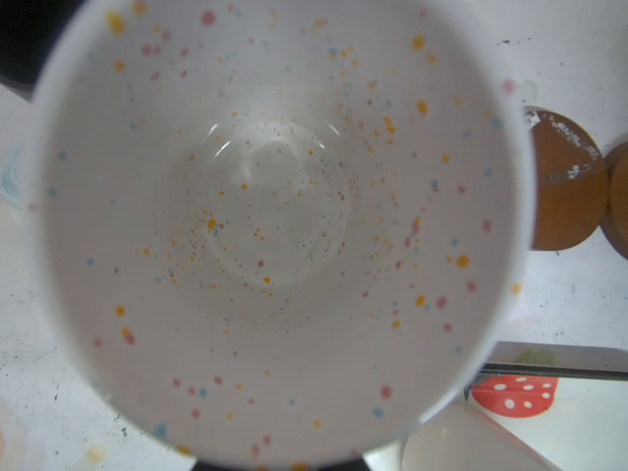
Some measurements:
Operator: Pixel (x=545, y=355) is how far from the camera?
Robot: It's roughly 0.245 meters from the lens.
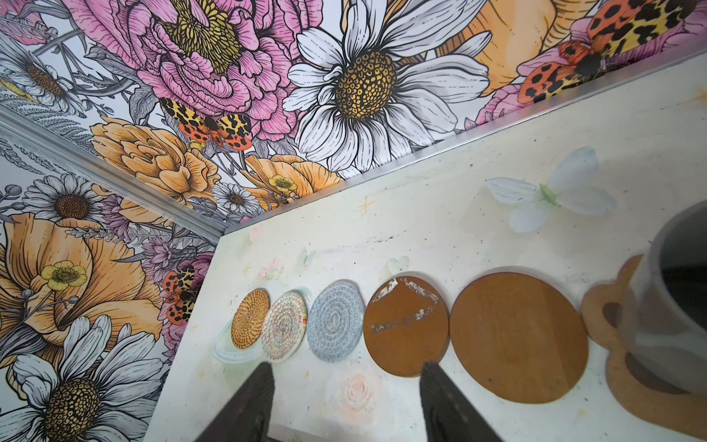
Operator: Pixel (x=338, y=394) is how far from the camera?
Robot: It's roughly 0.320 meters from the lens.
